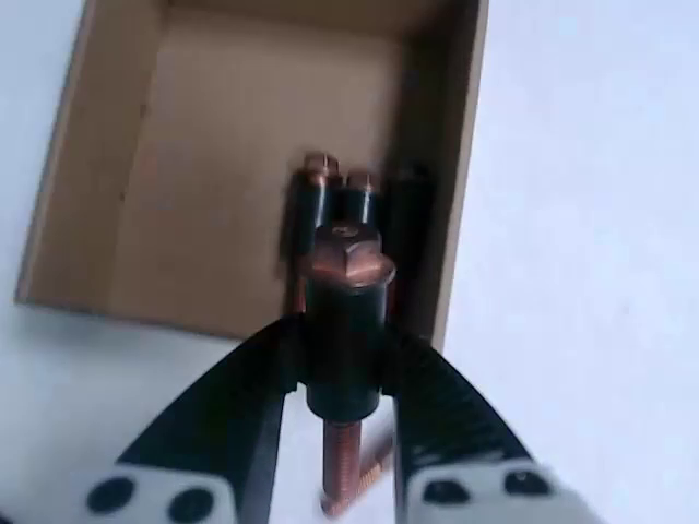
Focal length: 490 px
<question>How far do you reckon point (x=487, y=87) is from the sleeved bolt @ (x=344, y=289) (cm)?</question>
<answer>Roughly 16.9 centimetres</answer>
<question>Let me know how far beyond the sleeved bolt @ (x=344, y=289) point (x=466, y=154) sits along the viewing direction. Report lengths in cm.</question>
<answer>Roughly 6.5 centimetres</answer>
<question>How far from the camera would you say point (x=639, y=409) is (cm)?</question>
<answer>Roughly 21.4 centimetres</answer>
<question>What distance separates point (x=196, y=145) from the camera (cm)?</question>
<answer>Roughly 23.2 centimetres</answer>
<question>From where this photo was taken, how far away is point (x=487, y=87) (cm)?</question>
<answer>Roughly 23.8 centimetres</answer>
